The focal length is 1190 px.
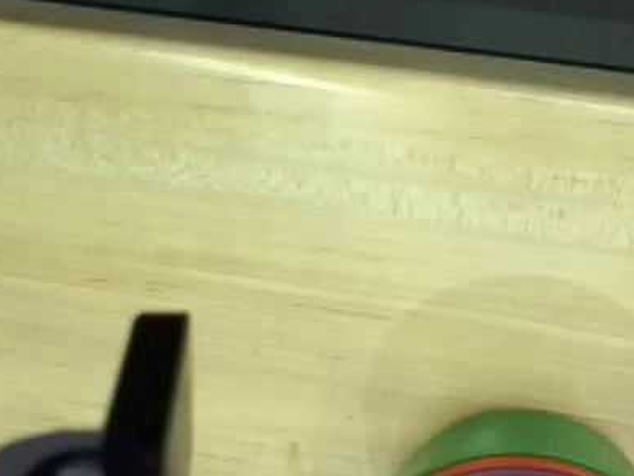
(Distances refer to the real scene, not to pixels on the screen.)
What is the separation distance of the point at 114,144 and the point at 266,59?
6.6 centimetres

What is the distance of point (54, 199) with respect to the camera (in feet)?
1.48

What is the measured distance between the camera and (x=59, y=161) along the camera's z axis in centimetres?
44.5

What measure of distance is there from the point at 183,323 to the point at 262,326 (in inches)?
12.26

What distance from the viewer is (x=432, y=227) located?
0.43 metres

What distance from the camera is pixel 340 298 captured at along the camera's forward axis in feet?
1.47

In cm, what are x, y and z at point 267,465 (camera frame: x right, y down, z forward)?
(-2.0, 9.3, 48.5)

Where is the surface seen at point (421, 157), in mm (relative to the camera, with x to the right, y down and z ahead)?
(37, -29, 422)

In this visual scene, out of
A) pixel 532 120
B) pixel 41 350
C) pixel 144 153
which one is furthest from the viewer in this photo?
pixel 41 350

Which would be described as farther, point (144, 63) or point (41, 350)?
point (41, 350)

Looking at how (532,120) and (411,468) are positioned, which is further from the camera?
(411,468)

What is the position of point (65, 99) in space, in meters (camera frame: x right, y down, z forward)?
(-0.092, -0.051, 0.435)

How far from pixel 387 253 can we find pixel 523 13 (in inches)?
34.02

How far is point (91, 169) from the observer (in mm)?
444

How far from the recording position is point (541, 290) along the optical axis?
436mm

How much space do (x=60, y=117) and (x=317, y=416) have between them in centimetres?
15.4

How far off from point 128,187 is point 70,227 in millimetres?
31

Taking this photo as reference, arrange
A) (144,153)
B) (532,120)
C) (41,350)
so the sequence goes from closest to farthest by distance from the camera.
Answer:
(532,120) → (144,153) → (41,350)

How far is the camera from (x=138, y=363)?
0.457ft

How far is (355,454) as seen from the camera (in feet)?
1.56

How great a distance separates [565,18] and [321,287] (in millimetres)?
863

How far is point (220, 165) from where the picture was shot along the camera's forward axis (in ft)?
1.43
